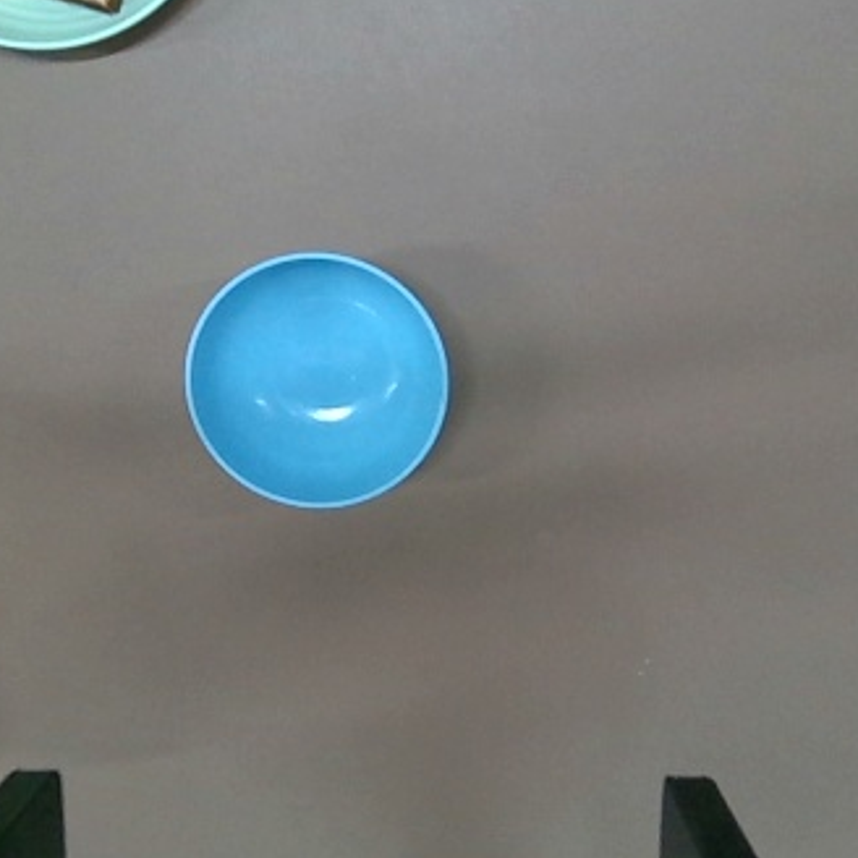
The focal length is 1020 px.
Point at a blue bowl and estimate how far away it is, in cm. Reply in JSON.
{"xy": [315, 364], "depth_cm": 55.8}
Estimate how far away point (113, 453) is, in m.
0.583
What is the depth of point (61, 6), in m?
0.510
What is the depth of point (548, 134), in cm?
53.9
